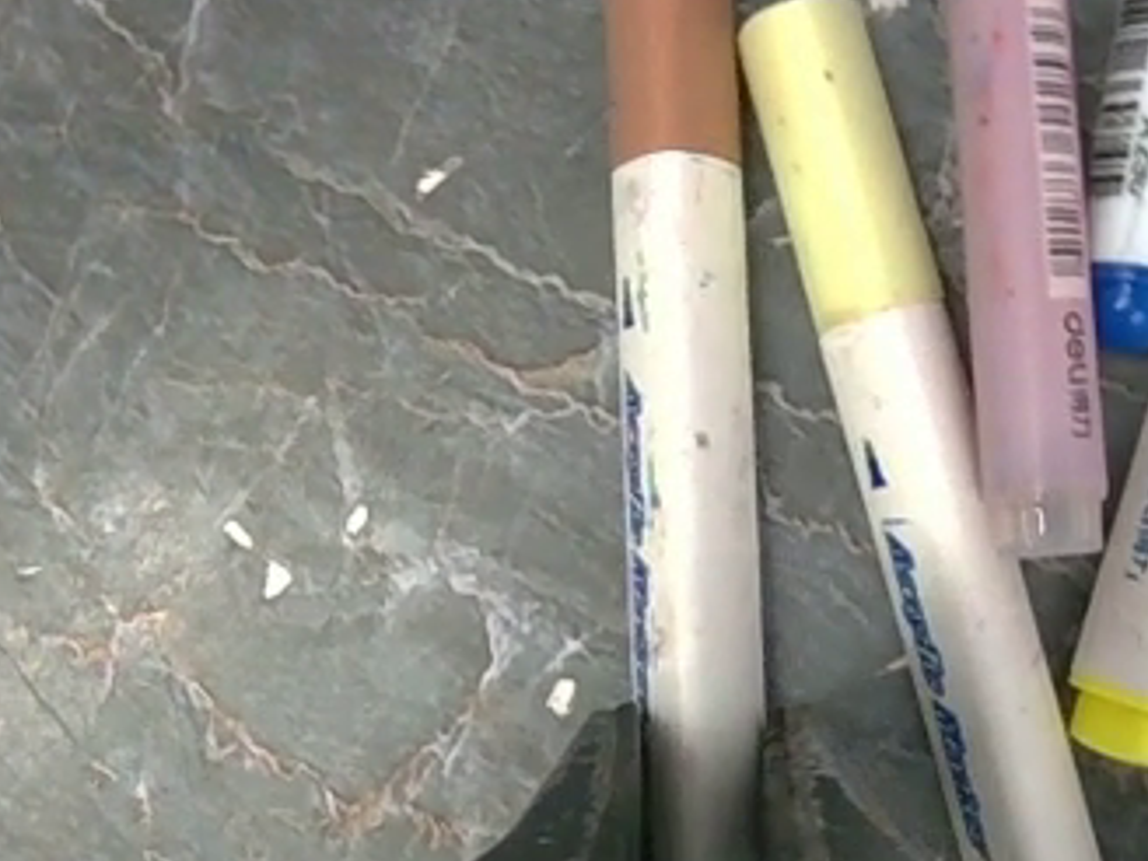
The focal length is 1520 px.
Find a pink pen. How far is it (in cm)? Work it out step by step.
Pixel: (1041, 467)
Edges: (956, 143), (1075, 134)
Size in the image = √((1075 − 956)² + (143 − 134)²) = 119 px
True size ≈ 1.1 cm
Distance = focal length × true size ÷ size in the image = 1520 × 1.1 ÷ 119 = 14.1 cm
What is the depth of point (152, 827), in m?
0.16
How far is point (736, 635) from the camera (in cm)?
14.3
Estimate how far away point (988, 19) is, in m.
0.14
